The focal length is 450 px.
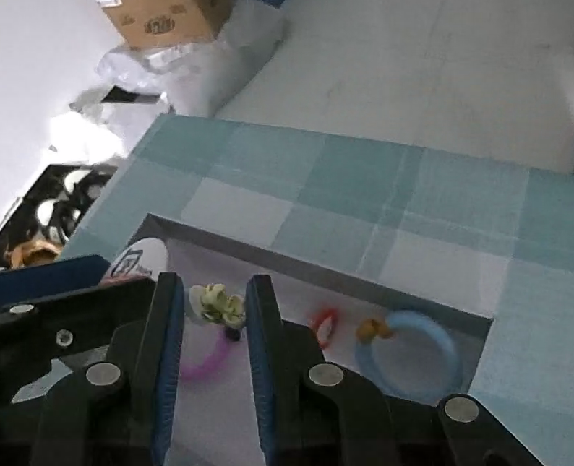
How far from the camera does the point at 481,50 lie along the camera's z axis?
0.876 metres

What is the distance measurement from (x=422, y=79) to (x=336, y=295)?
807 mm

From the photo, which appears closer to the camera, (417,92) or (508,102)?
(508,102)

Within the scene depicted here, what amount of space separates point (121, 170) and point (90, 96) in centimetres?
84.2

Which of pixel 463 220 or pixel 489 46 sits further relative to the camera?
pixel 489 46

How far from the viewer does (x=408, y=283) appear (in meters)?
0.239

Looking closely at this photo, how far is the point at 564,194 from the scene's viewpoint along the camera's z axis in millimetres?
231

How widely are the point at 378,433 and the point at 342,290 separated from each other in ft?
0.430

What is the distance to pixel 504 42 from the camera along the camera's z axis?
869mm

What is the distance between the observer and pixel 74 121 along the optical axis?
92.9 cm

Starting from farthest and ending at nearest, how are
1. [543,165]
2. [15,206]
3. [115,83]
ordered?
[115,83] > [15,206] > [543,165]

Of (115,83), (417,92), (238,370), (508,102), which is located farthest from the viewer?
(115,83)

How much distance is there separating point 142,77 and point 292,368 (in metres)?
1.037

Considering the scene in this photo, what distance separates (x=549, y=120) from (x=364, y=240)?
2.296ft

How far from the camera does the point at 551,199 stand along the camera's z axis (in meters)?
0.233

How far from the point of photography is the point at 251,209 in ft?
0.968

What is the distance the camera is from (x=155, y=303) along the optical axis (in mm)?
102

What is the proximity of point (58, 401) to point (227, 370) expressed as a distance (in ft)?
0.573

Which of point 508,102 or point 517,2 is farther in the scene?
point 517,2

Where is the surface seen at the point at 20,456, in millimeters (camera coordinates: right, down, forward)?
(-44, 42, 62)

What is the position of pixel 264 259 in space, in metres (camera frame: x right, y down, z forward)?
(-0.010, 0.012, 0.213)

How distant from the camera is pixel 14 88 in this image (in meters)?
0.856

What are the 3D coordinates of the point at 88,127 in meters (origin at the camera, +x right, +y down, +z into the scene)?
(-0.453, -0.237, 0.930)
